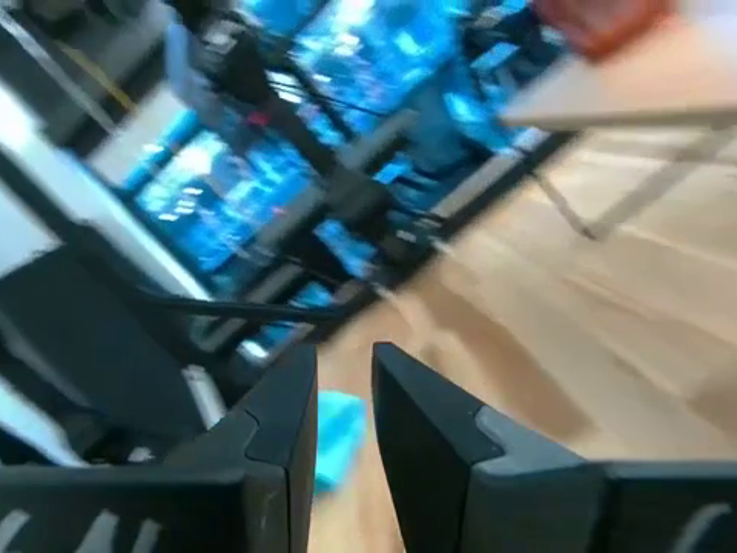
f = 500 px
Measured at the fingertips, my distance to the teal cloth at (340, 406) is 17.1 inches.
